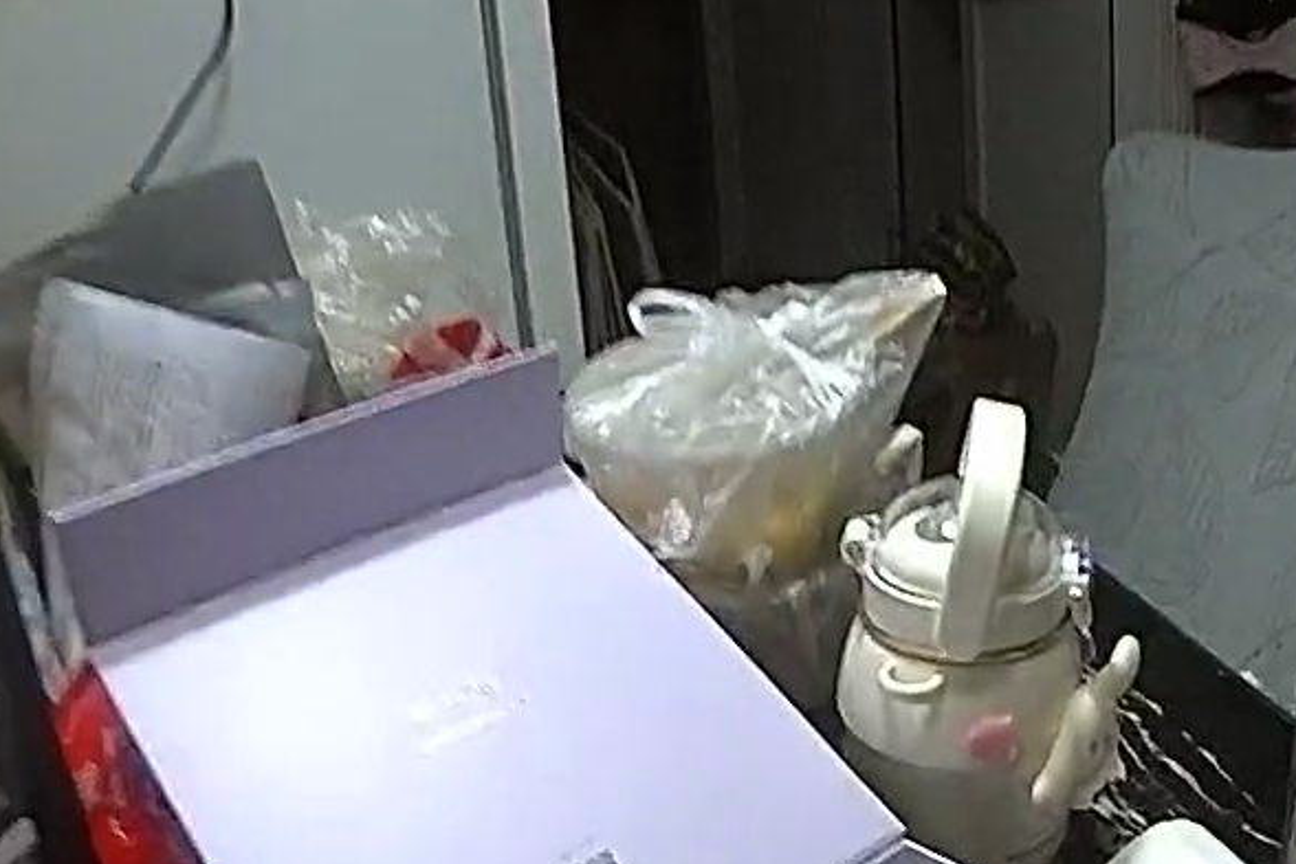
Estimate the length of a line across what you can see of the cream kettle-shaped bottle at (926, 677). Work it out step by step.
Physical size ≈ 10.5 cm
Edges: (839, 717), (1089, 603)
Size in pixels = √((1089 − 839)² + (717 − 603)²) = 275 px
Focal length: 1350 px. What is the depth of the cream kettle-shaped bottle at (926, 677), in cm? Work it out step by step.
Depth = focal length × physical size ÷ size in pixels = 1350 × 10.5 ÷ 275 = 51.5 cm
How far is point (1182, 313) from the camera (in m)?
1.021
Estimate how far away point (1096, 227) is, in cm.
222.6
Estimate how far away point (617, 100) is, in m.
3.816
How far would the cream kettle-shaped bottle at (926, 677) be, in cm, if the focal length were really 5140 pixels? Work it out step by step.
Depth = focal length × physical size ÷ size in pixels = 5140 × 10.5 ÷ 275 = 196.3 cm
